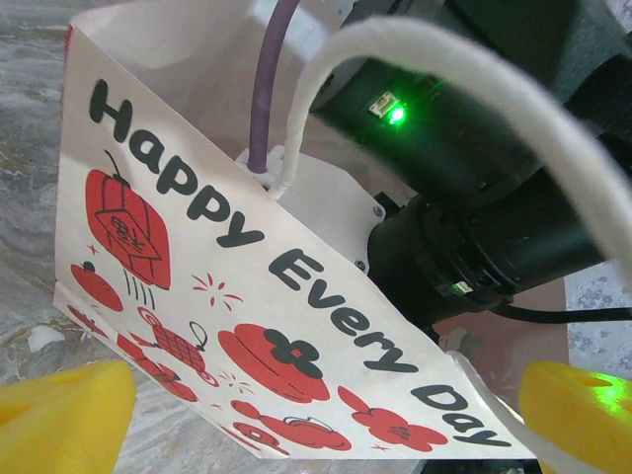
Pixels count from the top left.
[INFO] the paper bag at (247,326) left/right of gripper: left
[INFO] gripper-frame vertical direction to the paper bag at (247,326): down
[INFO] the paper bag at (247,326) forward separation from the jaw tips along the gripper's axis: 6.6 centimeters
